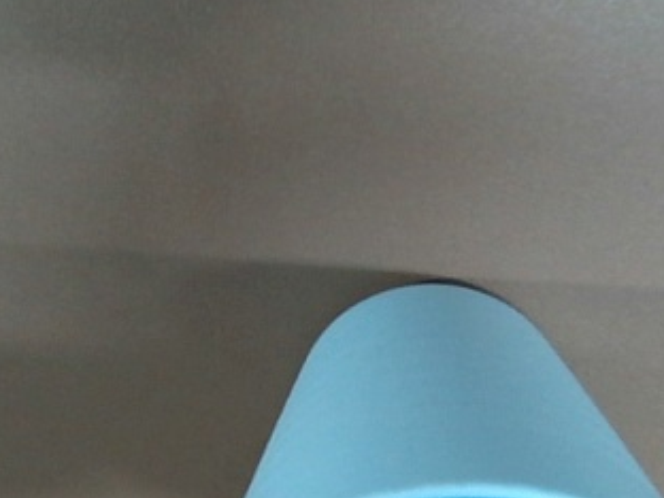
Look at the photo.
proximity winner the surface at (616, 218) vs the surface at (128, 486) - the surface at (616, 218)
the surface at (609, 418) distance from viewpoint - 19 centimetres
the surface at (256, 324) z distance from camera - 18 centimetres
